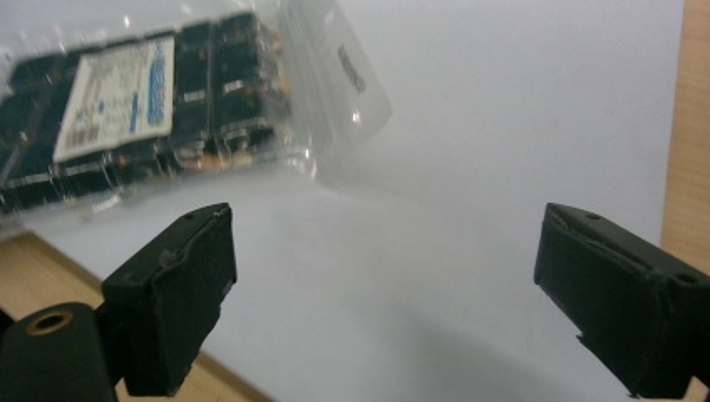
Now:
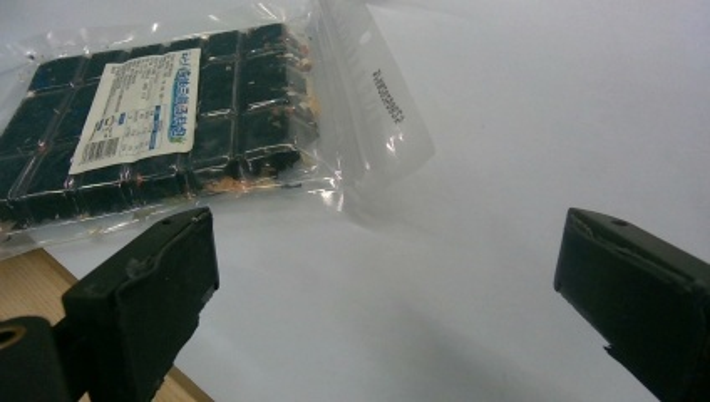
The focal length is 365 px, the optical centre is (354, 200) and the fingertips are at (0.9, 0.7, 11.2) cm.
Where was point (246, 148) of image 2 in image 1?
[222, 127]
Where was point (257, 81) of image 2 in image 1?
[230, 66]
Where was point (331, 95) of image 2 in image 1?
[301, 74]
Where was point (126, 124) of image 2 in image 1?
[106, 112]
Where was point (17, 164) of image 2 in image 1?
[0, 155]
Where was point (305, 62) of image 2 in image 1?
[276, 47]
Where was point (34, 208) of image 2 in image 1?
[21, 195]
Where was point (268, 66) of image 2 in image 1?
[240, 52]
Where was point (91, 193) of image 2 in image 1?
[76, 178]
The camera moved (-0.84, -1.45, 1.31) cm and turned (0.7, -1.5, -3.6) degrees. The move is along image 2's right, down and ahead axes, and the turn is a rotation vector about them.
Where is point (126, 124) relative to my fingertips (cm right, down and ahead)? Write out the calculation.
Same point in image 1: (106, 112)
Lens distortion: small
Corrected for the turn = (106, 112) rotated by (-0.7, 1.5, 3.6) degrees = (126, 103)
Parallax in y = 103 - 124 = -21 px
Pixels from centre = 103 - 200 = -97 px
Depth = (focal length * move down - pixels from centre * move ahead) / parallax = (365 * (-1.45) - (-97) * 1.31) / (-21) = (-529.25 - (-127.07)) / (-21) = -402.18 / (-21) = 19.2 cm
Right of the camera = (x - centre x) * depth / focal length = (126 - 354) * 19.2 / 365 = -12.0 cm
Down from the camera = (y - centre y) * depth / focal length = (124 - 200) * 19.2 / 365 = -4.0 cm
From the fingertips = (right, down, depth) - fingertips = (-12.0, -4.0, 19.2) - (0.9, 0.7, 11.2) = (-12.9, -4.7, 8.0) cm
Is that point where the fingertips would close? no
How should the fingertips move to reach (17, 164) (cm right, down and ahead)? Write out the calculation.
Same point in image 1: (0, 155)
Lens distortion: small
Corrected for the turn = (0, 155) rotated by (-0.7, 1.5, 3.6) degrees = (22, 139)
Parallax in y = 139 - 164 = -25 px
Pixels from centre = 139 - 200 = -61 px
Depth = (focal length * move down - pixels from centre * move ahead) / parallax = (365 * (-1.45) - (-61) * 1.31) / (-25) = (-529.25 - (-79.91)) / (-25) = -449.34 / (-25) = 18.0 cm
Right of the camera ~ -16.8 cm
Down from the camera ~ -1.8 cm
From the fingertips = (right, down, depth) - fingertips = (-16.8, -1.8, 18.0) - (0.9, 0.7, 11.2) = (-17.7, -2.5, 6.8) cm
Is that point where the fingertips would close? no
